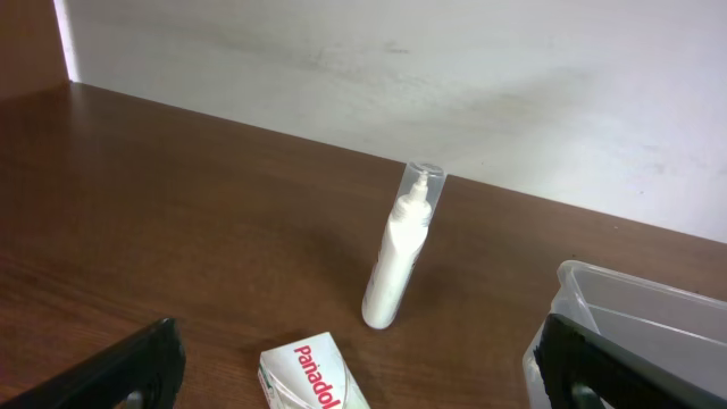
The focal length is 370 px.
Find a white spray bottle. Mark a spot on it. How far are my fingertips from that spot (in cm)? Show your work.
Where the fingertips would meet: pixel (361, 335), depth ≈ 9.5 cm
White spray bottle: pixel (423, 181), depth ≈ 25.7 cm
Forward = object depth - fingertip depth = 25.7 - 9.5 = 16.2 cm
Right of the fingertips ≈ 4.1 cm
Down from the fingertips ≈ -5.0 cm
Straight-line distance = √(forward² + right² + down²) = √(16.2² + 4.1² + (-5.0)²) = 17.4 cm
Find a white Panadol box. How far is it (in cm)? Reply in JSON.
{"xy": [307, 378], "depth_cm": 22.8}
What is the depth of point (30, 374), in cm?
22.3
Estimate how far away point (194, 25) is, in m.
0.572
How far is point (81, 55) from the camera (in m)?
0.616
